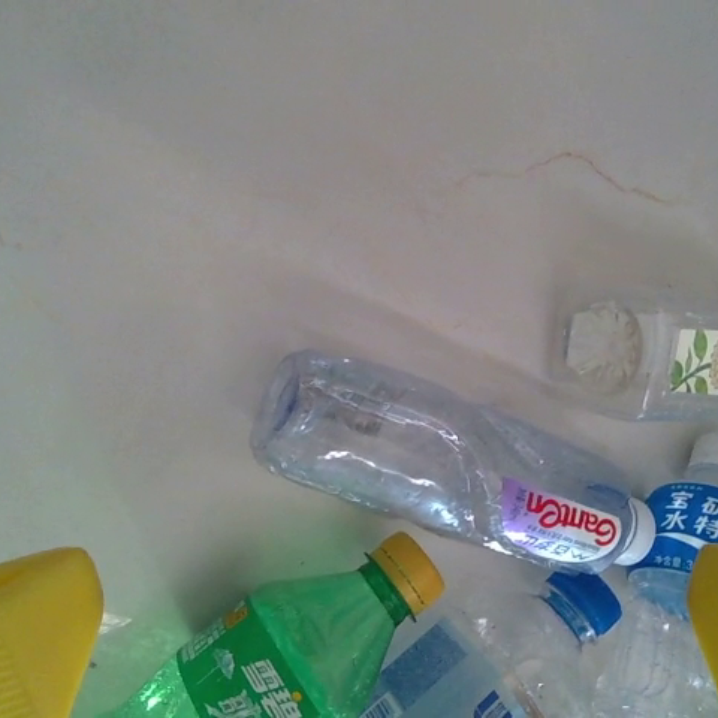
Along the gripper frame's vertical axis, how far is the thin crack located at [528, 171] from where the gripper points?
3.1 centimeters up
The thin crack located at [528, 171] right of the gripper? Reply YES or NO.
YES
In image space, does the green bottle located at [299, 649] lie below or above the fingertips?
Below
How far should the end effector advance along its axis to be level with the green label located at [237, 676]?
5.9 centimeters
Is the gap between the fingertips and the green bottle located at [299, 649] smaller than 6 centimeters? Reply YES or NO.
NO
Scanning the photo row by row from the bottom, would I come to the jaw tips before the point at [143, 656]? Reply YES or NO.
NO
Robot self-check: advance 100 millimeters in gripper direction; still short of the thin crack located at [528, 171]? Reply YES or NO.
YES
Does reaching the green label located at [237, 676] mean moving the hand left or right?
Left
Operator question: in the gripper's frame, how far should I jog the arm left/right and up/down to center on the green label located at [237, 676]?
5.0 centimeters left and 10.7 centimeters down
